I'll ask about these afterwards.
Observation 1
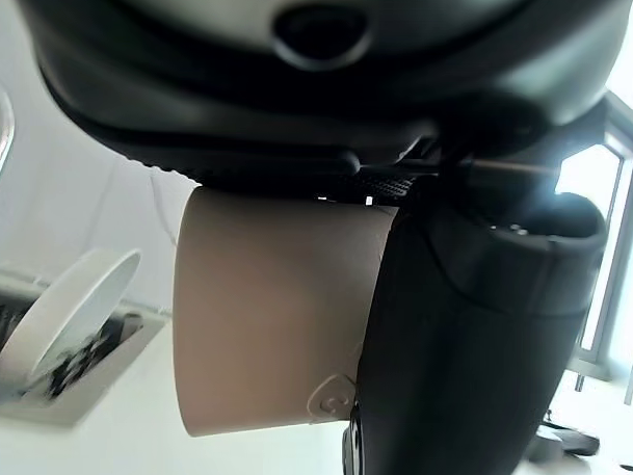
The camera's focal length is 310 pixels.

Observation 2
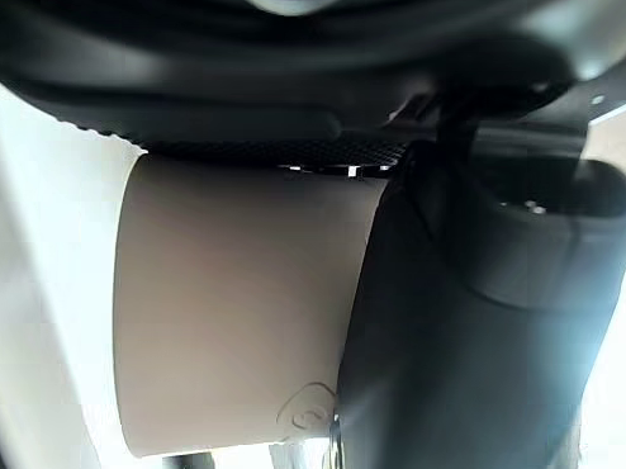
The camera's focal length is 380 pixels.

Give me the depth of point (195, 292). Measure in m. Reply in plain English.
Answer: Point (195, 292) lies at roughly 0.081 metres from the camera.
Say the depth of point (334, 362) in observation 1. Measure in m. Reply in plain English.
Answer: Looking through the camera, point (334, 362) in observation 1 is about 0.083 metres away.
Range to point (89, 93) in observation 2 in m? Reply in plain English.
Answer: The camera depth at point (89, 93) in observation 2 is 0.051 metres.
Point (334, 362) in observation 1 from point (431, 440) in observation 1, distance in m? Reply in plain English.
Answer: A string stretched from point (334, 362) in observation 1 to point (431, 440) in observation 1 would measure 0.029 metres.
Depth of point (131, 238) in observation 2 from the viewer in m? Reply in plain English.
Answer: From the look of it, point (131, 238) in observation 2 is 0.080 metres from the camera.
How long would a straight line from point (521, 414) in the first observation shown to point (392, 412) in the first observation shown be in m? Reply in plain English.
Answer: The straight-line distance between point (521, 414) in the first observation shown and point (392, 412) in the first observation shown is 0.025 metres.
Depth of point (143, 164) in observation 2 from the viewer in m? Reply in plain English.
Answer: The camera is separated from point (143, 164) in observation 2 by 0.088 metres.
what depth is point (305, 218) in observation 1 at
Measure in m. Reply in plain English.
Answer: From the look of it, point (305, 218) in observation 1 is 0.088 metres from the camera.
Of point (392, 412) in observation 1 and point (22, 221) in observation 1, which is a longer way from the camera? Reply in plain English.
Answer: Out of point (392, 412) in observation 1 and point (22, 221) in observation 1, the one further from the camera is point (22, 221) in observation 1.
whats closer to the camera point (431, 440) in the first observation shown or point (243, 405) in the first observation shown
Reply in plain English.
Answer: In the comparison between point (431, 440) in the first observation shown and point (243, 405) in the first observation shown, the closer to the camera is point (431, 440) in the first observation shown.
